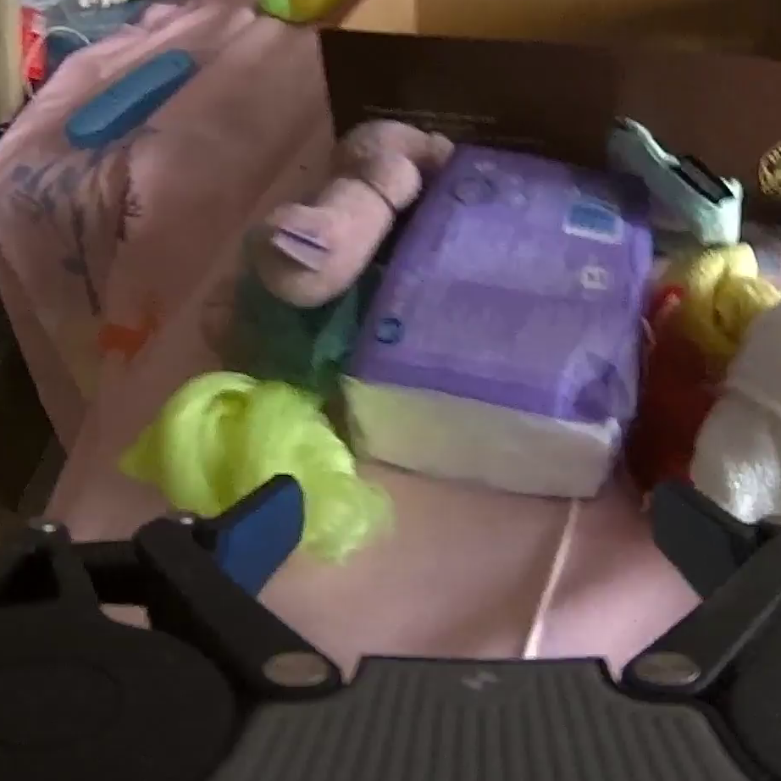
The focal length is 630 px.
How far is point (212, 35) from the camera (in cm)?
59.1
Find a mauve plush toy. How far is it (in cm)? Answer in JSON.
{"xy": [316, 248], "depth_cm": 22.8}
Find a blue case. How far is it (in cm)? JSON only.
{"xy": [132, 99], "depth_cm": 49.1}
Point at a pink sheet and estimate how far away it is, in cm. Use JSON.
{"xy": [118, 252], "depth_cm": 40.8}
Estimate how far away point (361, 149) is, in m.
0.310
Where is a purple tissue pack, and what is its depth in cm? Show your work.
Position in the image: (508, 298)
Opposite edges: (392, 258), (642, 306)
Apparent span = sqrt((642 - 392)^2 + (306 - 258)^2) = 255 px
True span ≈ 10.2 cm
Depth = focal length * true span / apparent span = 630 * 10.2 / 255 = 25.2 cm
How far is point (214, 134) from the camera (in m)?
0.464
